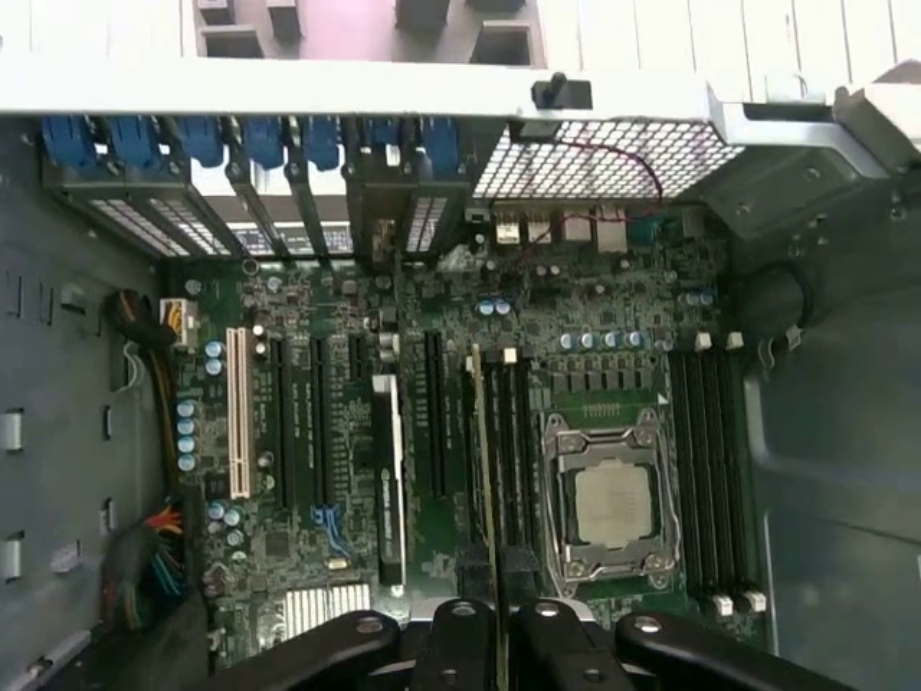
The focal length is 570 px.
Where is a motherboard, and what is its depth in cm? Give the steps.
Position in the image: (525, 399)
Edge pixels: (180, 466), (743, 421)
Span in pixels = √((743 − 180)² + (466 − 421)²) = 565 px
Actual span ≈ 31.5 cm
Depth = focal length × actual span / span in pixels = 570 × 31.5 / 565 = 31.8 cm
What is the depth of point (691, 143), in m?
0.23
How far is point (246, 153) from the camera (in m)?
0.19
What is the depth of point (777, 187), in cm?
25.2
